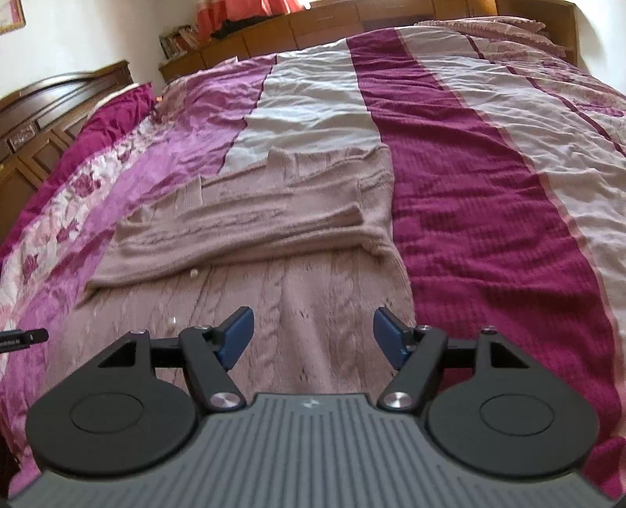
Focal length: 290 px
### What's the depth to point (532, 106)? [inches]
That's 14.1 inches.

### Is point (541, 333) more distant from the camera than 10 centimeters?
yep

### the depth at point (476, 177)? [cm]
Estimated at 28.9 centimeters.

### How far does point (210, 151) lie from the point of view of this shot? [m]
0.598 meters.

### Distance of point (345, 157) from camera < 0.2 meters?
nope

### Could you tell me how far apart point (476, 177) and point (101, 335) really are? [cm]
It's about 48.0 centimeters.

